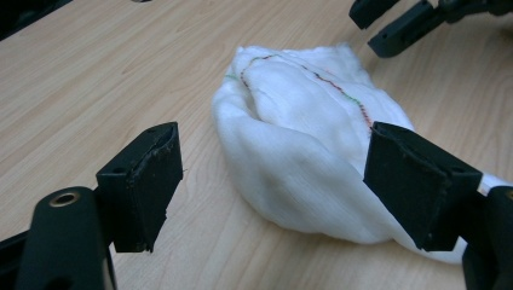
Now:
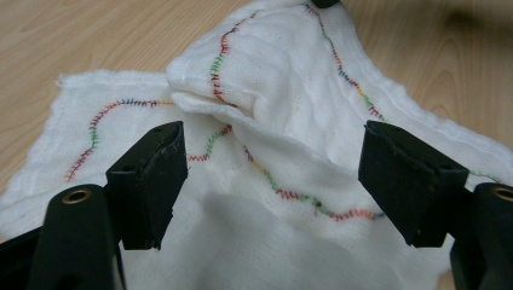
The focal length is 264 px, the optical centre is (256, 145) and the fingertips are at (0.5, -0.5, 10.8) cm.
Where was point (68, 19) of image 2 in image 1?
[205, 23]
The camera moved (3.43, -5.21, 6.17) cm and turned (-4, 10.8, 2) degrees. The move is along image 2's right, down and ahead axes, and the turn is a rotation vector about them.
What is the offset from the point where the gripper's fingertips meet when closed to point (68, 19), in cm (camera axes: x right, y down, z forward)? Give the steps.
Same point in image 1: (205, 23)
Lens distortion: small
Without the rotation = (205, 23) rotated by (4, -10.8, -2) degrees = (143, -5)
Disparity in x = 143 − 68 = 75 px
Pixels from centre = 143 − 256 = -113 px
Depth = (focal length × move right − pixels from centre × move ahead) ÷ disparity = (264 × 3.43 − (-113) × 6.17) ÷ 75 = (905.52 − (-697.21)) ÷ 75 = 1602.73 ÷ 75 = 21.4 cm
Right of the camera ≈ -15.5 cm
Down from the camera ≈ -10.3 cm
From the fingertips = (right, down, depth) − fingertips = (-15.5, -10.3, 21.4) − (0.5, -0.5, 10.8) = (-16.0, -9.8, 10.6) cm
If I closed now, would that point be between the fingertips? no
